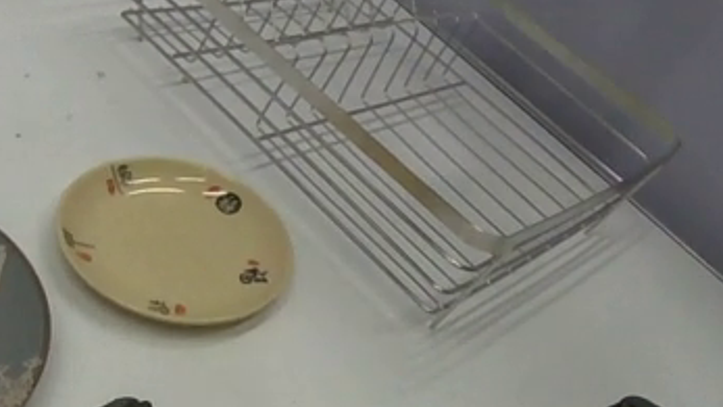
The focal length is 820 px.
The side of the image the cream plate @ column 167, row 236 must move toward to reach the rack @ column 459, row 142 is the right.
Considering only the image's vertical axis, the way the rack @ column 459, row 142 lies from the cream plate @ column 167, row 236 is up.
